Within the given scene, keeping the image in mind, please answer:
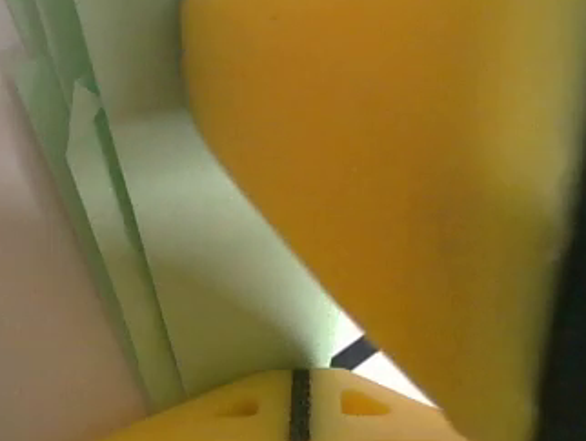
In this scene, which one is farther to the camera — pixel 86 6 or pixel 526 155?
pixel 86 6

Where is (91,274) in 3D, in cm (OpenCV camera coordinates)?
(-2.1, 0.6, 7.7)

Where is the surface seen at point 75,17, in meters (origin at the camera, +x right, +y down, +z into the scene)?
(-0.022, -0.020, 0.070)

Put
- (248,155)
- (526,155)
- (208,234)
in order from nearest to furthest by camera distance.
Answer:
1. (526,155)
2. (248,155)
3. (208,234)

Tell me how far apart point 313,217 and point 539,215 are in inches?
0.74

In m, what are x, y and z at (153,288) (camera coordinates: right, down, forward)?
(-0.016, 0.007, 0.082)

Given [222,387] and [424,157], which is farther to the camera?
[222,387]

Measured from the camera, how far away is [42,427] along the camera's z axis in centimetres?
7.7

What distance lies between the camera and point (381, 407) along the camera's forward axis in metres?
0.081

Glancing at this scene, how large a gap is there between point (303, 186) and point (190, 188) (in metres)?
0.032

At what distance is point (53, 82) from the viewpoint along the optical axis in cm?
7.0

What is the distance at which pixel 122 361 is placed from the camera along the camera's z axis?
8.2 centimetres

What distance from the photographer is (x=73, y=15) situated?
7.0cm

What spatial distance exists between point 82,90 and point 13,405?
0.033 meters

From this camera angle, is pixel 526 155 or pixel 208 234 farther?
pixel 208 234

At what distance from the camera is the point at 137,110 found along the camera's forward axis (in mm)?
73

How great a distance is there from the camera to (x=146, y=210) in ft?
0.256

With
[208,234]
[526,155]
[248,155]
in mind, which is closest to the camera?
[526,155]

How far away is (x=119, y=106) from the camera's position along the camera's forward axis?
7.2cm

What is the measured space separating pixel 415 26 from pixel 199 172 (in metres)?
0.048

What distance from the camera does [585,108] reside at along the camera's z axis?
32mm
